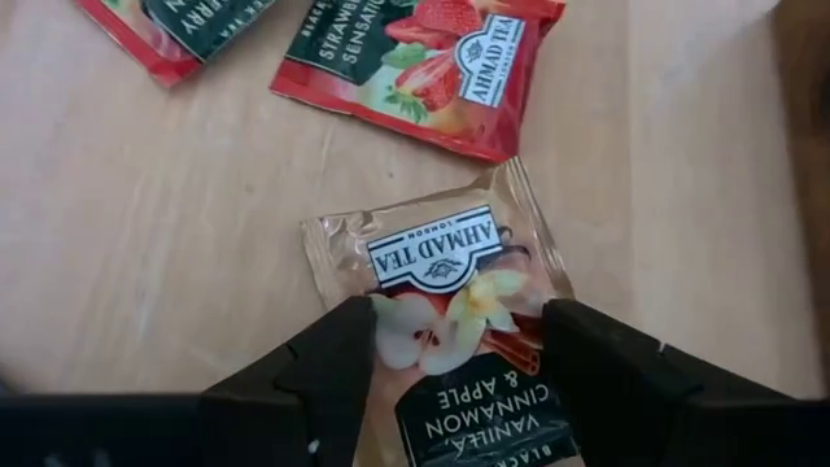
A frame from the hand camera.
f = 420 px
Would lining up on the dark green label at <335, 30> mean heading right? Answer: no
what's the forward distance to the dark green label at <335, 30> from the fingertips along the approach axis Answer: roughly 14 mm
